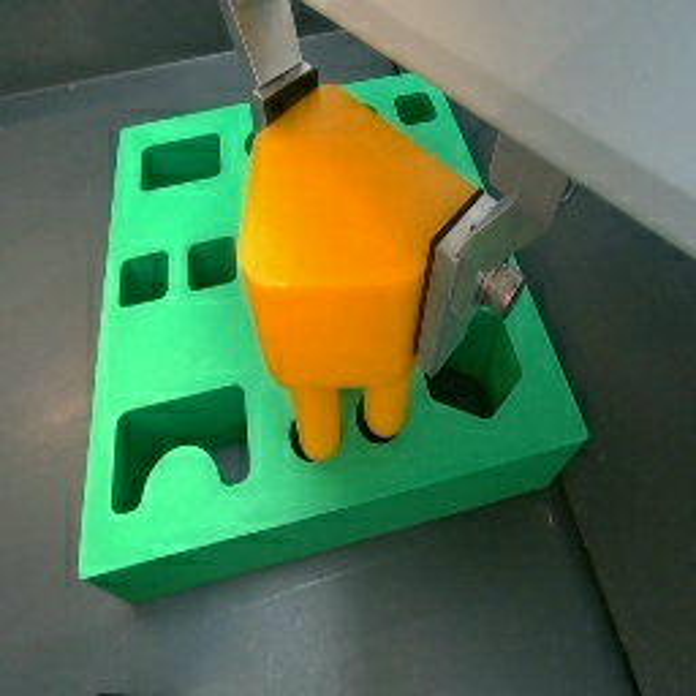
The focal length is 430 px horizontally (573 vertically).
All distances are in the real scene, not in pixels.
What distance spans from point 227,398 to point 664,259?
0.225 meters

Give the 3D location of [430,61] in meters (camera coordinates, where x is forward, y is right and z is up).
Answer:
(0.077, 0.017, 0.040)

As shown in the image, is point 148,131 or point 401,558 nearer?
point 401,558

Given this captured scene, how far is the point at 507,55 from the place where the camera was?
0.068 meters

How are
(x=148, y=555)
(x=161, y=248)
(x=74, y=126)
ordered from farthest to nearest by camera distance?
(x=74, y=126), (x=161, y=248), (x=148, y=555)

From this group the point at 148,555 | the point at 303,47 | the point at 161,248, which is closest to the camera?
the point at 148,555

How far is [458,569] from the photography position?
219 millimetres

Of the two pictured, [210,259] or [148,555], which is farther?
[210,259]

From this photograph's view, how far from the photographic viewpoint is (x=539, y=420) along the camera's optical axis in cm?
19.8

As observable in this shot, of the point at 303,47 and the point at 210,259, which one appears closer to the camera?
the point at 210,259

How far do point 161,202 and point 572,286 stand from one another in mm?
249

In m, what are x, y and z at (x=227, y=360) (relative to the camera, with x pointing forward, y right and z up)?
(0.215, -0.057, -0.005)

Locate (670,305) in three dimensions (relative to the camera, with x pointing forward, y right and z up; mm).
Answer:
(204, 160, 15)

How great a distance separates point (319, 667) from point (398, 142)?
0.180 meters

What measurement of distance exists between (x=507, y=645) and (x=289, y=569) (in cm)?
11.1

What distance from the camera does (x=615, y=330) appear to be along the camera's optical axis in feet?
0.722

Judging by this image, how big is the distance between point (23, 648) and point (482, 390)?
265 mm

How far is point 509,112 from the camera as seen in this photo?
71mm

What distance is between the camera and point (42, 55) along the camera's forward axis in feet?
1.281

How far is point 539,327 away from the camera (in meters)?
0.219

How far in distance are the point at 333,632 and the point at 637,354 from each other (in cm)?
18.4

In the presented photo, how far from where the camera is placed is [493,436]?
0.641 ft

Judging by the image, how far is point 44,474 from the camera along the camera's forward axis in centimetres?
24.6
